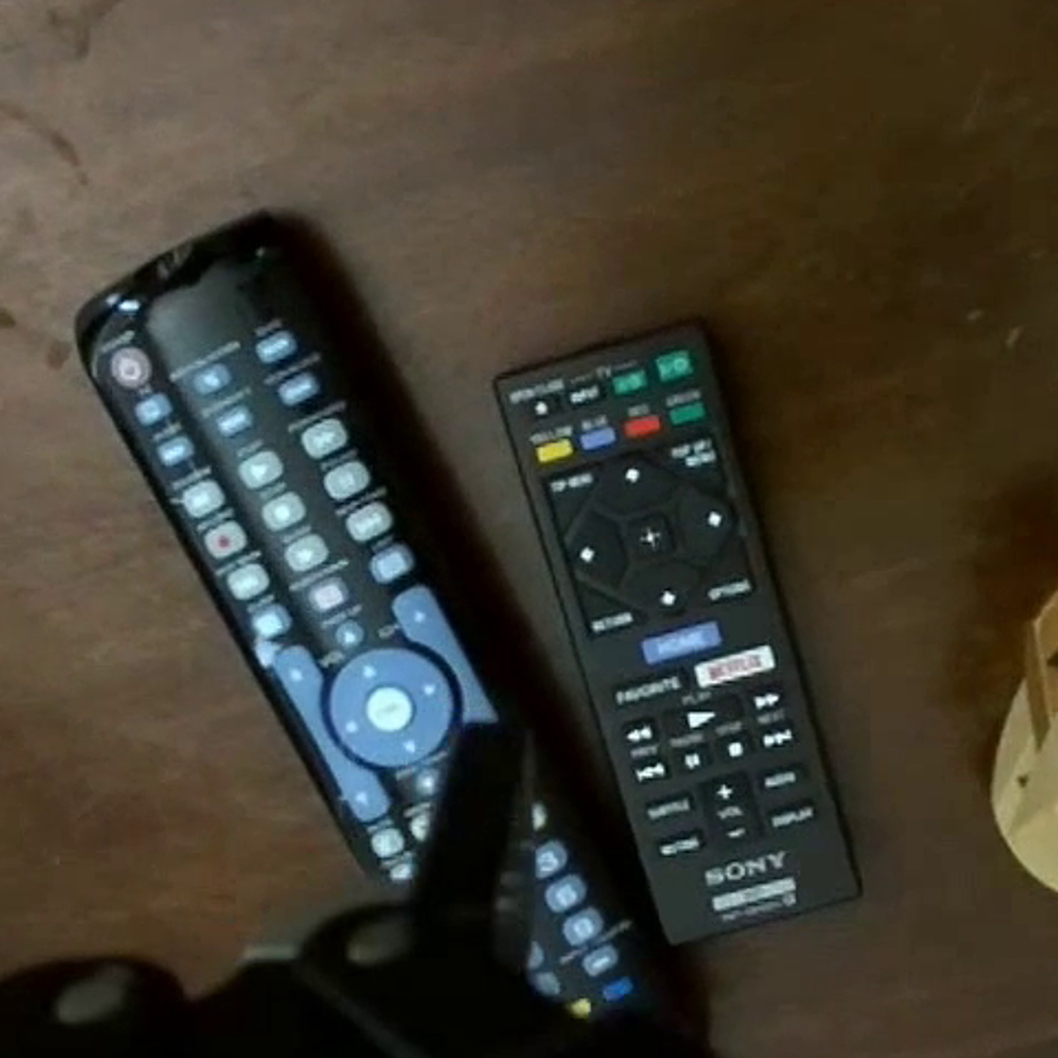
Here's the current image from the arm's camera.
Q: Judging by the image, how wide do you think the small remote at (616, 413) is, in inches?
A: Approx. 1.7 inches.
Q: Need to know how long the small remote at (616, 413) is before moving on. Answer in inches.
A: Approx. 5.0 inches.
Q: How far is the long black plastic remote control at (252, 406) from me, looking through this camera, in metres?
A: Approx. 0.320 metres.
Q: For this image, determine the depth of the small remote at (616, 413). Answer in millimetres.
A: Approx. 327 millimetres.
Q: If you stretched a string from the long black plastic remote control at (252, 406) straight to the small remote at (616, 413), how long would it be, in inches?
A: Approx. 2.8 inches.
